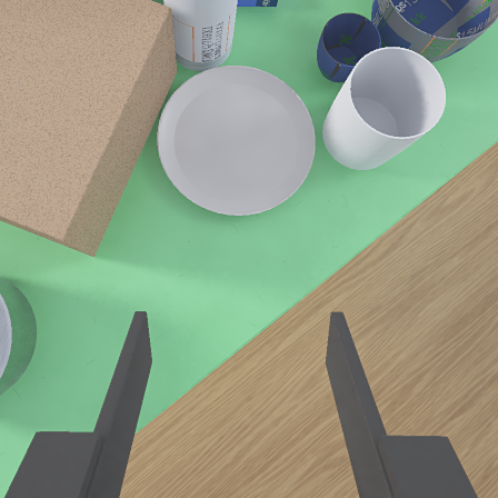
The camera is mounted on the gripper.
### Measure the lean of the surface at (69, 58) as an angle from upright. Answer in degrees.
90°

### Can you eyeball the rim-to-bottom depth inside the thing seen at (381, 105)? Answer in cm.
7.4 cm

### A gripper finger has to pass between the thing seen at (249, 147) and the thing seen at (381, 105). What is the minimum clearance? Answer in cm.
1.0 cm

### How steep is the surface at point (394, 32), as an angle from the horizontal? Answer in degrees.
83°

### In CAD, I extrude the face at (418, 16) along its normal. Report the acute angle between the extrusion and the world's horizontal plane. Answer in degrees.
90°

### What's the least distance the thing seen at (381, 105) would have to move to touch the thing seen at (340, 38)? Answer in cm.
0.9 cm

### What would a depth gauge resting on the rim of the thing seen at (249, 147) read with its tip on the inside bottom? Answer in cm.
0.8 cm

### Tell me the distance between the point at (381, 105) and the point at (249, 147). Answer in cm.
13.0 cm

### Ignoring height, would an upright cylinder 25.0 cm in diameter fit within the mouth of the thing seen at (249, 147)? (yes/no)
no

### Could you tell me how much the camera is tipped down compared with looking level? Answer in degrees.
80°

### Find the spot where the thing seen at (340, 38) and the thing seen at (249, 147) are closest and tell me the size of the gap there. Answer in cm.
3.2 cm

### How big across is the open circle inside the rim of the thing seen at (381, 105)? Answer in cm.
7.2 cm

